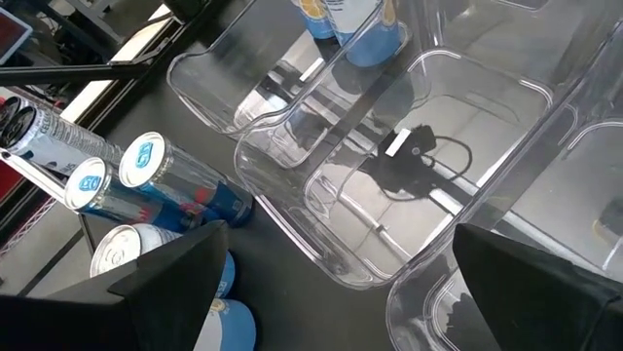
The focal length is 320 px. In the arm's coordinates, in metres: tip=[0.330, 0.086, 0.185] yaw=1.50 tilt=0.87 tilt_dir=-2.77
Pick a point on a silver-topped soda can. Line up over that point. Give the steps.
Silver-topped soda can: pixel (161, 171)
Where the gripper would land: (401, 264)
Error right in the picture ≈ -0.184 m
Error up in the picture ≈ 0.083 m
Picture right, in the arm's axes = (cos(yaw), sin(yaw)) = (cos(1.50), sin(1.50)) = (0.071, 0.997)
Picture up, in the arm's axes = (-sin(yaw), cos(yaw)) = (-0.997, 0.071)
Move = error right · picture right + error up · picture up = -0.184 · (0.071, 0.997) + 0.083 · (-0.997, 0.071) = (-0.096, -0.178) m
Goal = tip + move = (0.330, 0.086) + (-0.096, -0.178) = (0.234, -0.092) m
Length of the move = √((-0.096)² + (-0.178)²) = 0.202 m
Lined up before the move (within 0.02 m)? 0.202 ≥ 0.02, so no
